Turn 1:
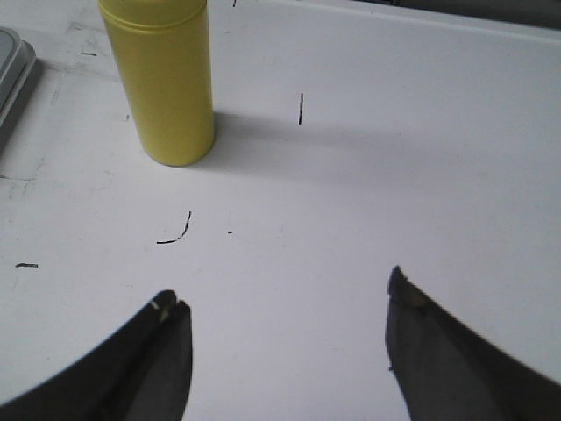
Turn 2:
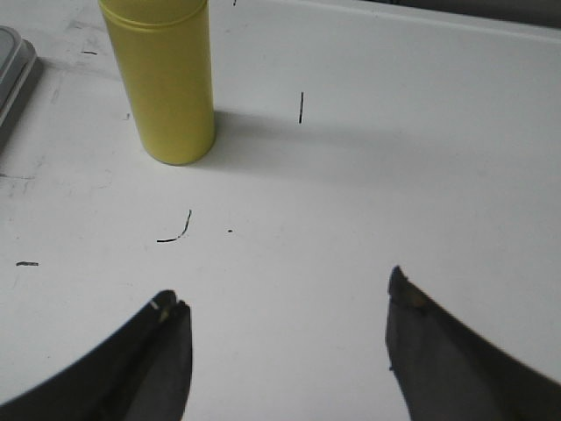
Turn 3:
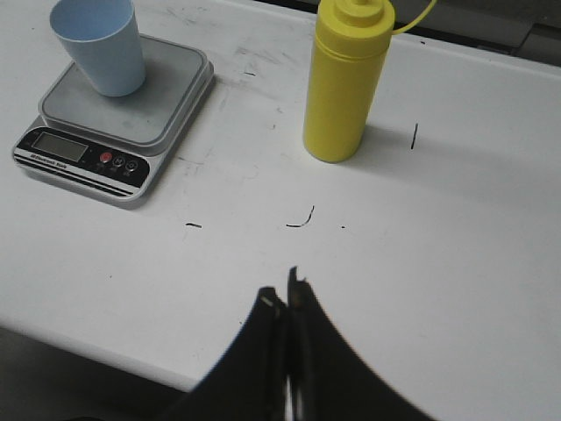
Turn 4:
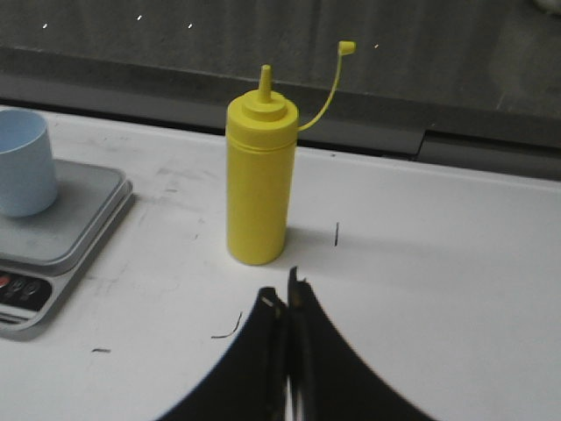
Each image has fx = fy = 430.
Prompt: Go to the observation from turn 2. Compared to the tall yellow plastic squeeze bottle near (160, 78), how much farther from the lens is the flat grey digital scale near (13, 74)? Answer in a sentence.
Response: The distance from the camera to the flat grey digital scale near (13, 74) exceeds that to the tall yellow plastic squeeze bottle near (160, 78) by 8.2 centimetres.

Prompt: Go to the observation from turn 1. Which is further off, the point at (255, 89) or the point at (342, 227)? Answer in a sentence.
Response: As for the point at (255, 89) and the point at (342, 227), the farther away is the point at (255, 89).

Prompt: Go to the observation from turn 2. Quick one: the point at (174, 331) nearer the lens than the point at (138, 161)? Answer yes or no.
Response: yes

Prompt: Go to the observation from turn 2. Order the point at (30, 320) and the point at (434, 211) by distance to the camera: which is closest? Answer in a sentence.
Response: Out of the point at (30, 320) and the point at (434, 211), closest to the camera is the point at (30, 320).

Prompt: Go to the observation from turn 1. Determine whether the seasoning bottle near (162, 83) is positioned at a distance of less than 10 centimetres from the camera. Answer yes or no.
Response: no

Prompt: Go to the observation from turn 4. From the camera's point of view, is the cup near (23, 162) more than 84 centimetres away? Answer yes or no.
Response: no

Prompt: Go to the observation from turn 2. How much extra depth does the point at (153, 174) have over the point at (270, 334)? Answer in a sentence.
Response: The point at (153, 174) is more remote from the camera than the point at (270, 334) by 5.4 centimetres.

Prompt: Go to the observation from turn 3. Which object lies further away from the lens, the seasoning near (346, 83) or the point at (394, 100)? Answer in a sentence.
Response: In terms of distance to the camera, between the seasoning near (346, 83) and the point at (394, 100) the larger belongs to the point at (394, 100).

